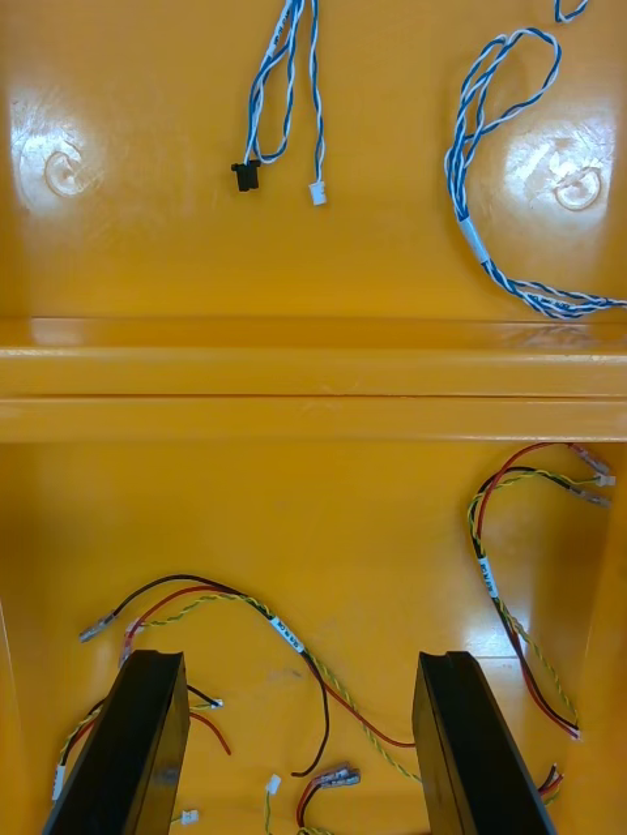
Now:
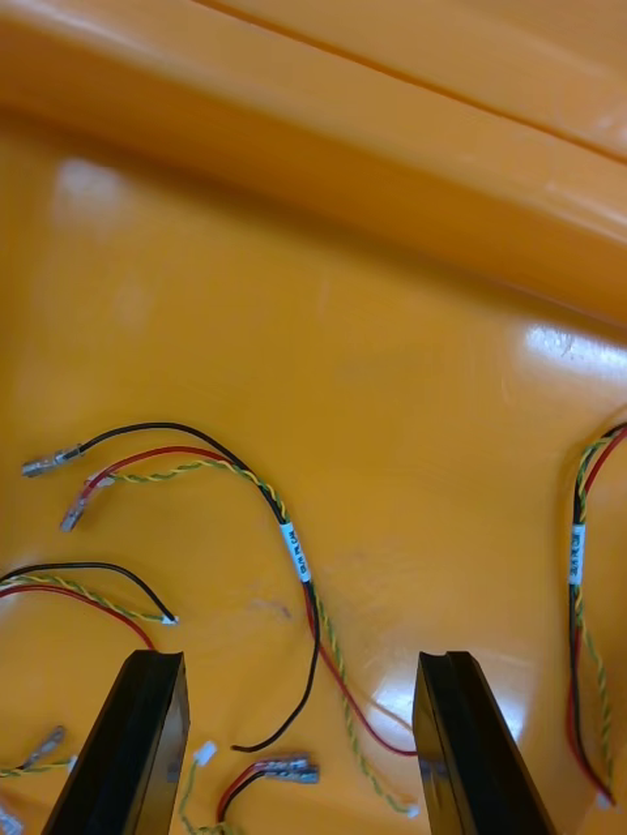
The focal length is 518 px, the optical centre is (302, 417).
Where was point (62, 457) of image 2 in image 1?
[103, 623]
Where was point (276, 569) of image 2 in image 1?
[278, 649]
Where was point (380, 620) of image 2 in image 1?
[364, 660]
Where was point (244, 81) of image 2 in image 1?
[131, 435]
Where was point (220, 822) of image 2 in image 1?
[301, 827]
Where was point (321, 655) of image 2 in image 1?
[331, 695]
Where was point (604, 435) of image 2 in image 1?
[479, 491]
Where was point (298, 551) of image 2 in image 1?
[288, 633]
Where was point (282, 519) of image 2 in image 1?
[269, 616]
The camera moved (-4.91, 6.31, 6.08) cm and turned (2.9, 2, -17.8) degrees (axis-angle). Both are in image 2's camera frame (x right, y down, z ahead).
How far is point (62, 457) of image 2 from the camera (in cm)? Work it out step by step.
In image 1: (103, 623)
Lens distortion: small
Without the rotation = (103, 623) rotated by (-2.9, -2, 17.8) degrees = (18, 580)
Disparity in y = 580 - 457 = 123 px
Pixels from centre = 580 - 417 = 163 px
Depth = (focal length * move down - pixels from centre * move ahead) / disparity = (518 * 6.31 - 163 * 6.08) / 123 = (3268.58 - 991.04) / 123 = 2277.54 / 123 = 18.5 cm
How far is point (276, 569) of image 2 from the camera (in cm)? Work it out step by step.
In image 1: (278, 649)
Lens distortion: small
Without the rotation = (278, 649) rotated by (-2.9, -2, 17.8) degrees = (183, 660)
Disparity in x = 183 - 276 = -93 px
Pixels from centre = 183 - 302 = -119 px
Depth = (focal length * move right - pixels from centre * move ahead) / disparity = (518 * (-4.91) - (-119) * 6.08) / (-93) = (-2543.38 - (-723.52)) / (-93) = -1819.86 / (-93) = 19.6 cm
